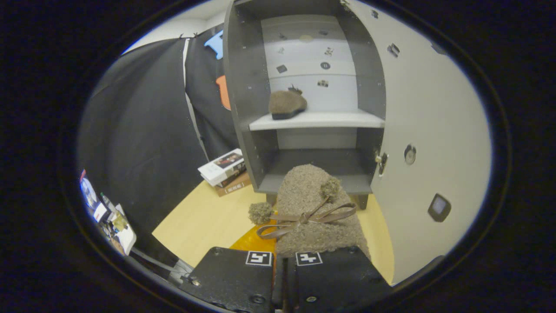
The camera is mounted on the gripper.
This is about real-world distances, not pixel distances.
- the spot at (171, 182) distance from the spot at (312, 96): 108.7 cm
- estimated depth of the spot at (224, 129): 85.3 cm
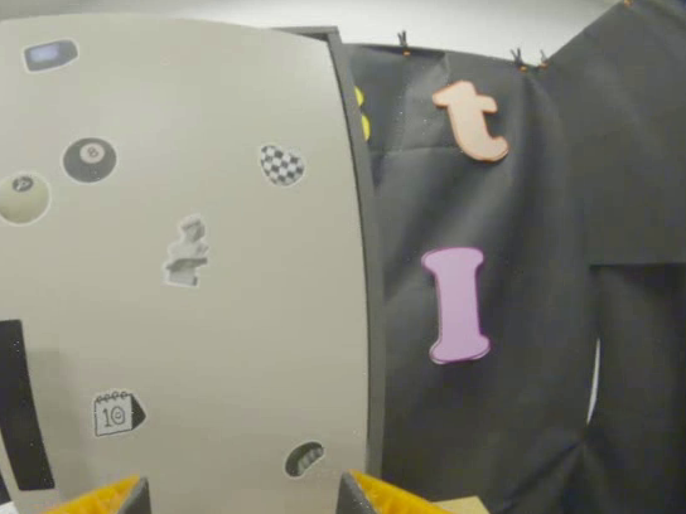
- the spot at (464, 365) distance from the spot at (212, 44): 95.8 cm
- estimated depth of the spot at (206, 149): 32.6 cm
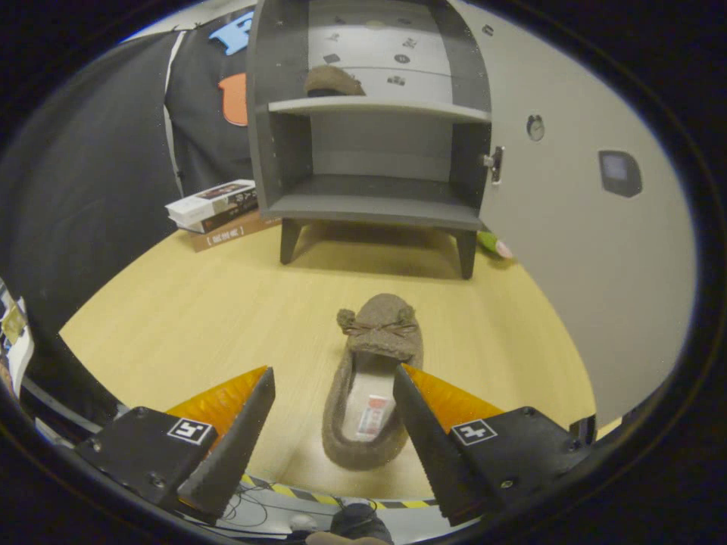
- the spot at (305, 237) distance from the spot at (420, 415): 53.7 cm
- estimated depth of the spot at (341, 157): 53.2 cm
